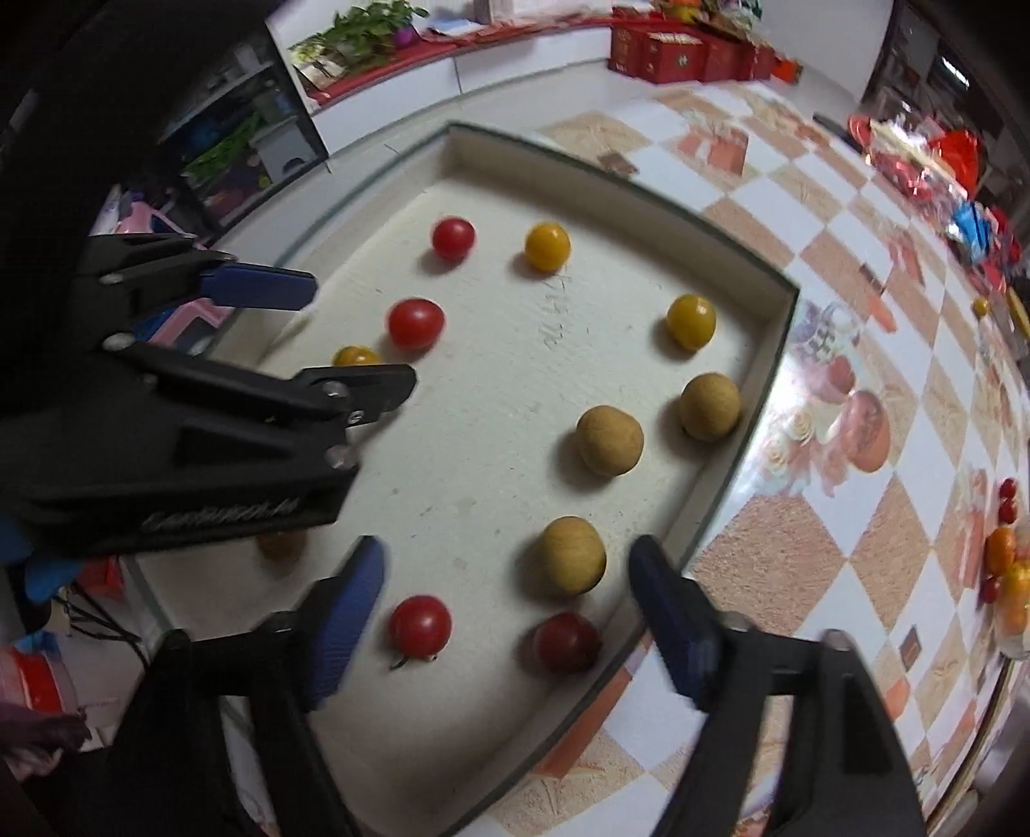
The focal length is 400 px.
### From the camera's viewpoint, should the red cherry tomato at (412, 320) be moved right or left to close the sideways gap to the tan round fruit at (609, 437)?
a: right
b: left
a

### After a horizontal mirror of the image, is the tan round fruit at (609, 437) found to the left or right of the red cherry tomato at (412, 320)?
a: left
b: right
a

